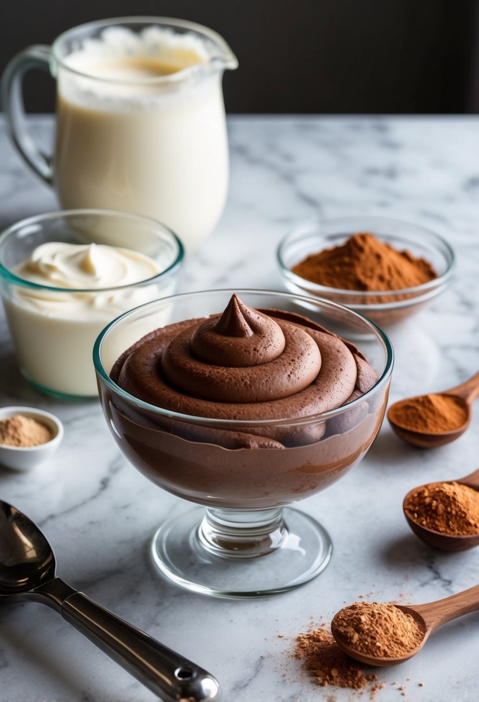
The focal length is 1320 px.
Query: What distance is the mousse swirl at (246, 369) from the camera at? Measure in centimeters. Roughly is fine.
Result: Around 50 centimeters.
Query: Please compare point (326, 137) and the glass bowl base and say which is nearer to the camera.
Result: It looks like the glass bowl base is nearer.
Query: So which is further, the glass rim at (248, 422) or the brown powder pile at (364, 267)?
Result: The brown powder pile is further.
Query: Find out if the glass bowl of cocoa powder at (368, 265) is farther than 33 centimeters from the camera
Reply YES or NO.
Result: YES
